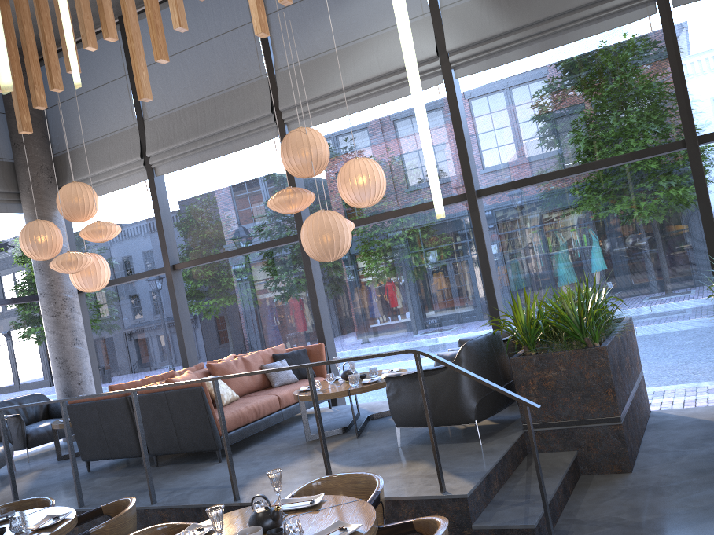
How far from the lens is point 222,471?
18.7ft

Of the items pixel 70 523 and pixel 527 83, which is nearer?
pixel 70 523

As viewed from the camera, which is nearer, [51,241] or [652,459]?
[652,459]

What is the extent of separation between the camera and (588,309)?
5199 mm

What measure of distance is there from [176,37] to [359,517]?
23.7ft

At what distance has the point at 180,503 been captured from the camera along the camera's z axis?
195 inches

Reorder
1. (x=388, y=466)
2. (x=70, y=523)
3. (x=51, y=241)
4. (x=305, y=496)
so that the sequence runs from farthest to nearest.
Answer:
1. (x=51, y=241)
2. (x=388, y=466)
3. (x=70, y=523)
4. (x=305, y=496)

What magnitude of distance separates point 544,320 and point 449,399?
2.98 ft

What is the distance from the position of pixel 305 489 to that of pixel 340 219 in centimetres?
285

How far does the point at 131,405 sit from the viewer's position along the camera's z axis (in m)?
6.42

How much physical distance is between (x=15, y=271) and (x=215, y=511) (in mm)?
37991

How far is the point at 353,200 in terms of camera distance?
21.4 ft

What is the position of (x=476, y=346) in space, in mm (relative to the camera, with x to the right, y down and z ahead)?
(885, 587, 5141)

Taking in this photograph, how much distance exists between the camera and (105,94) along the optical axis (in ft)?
30.7

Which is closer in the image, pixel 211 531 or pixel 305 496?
pixel 211 531

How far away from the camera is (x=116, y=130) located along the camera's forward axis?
365 inches

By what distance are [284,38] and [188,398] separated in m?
4.32

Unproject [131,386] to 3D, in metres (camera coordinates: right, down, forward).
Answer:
(-2.18, 1.16, 6.74)

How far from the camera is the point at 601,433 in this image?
493 centimetres

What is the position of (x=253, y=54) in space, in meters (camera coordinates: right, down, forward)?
(-1.22, -2.51, 8.25)

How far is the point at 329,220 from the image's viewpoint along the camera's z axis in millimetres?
6239

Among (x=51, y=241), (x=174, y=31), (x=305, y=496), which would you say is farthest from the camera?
(x=174, y=31)

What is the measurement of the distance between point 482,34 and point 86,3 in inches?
144
